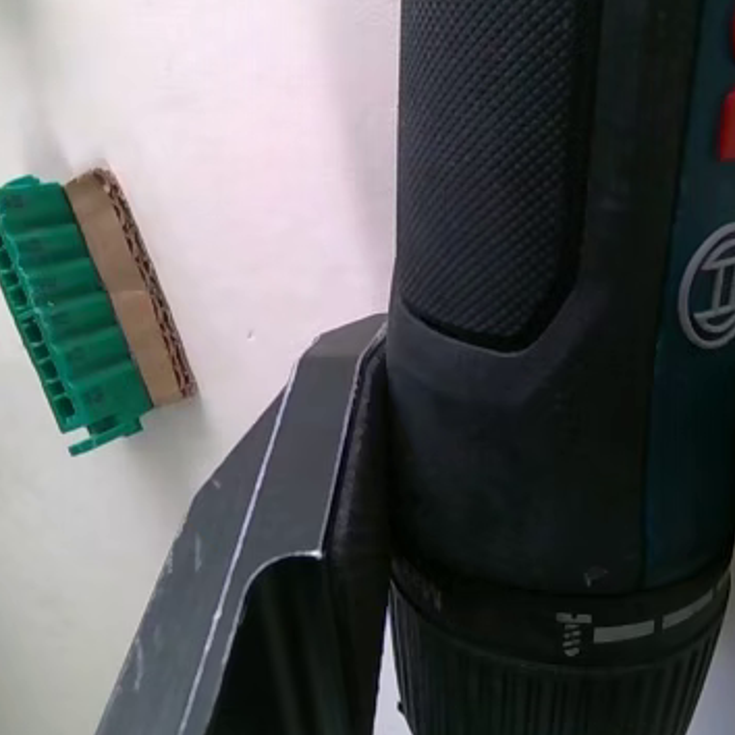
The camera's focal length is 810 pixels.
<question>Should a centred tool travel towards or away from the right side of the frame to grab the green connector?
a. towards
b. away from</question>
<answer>b.</answer>
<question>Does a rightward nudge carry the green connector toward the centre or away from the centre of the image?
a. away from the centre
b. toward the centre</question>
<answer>b.</answer>
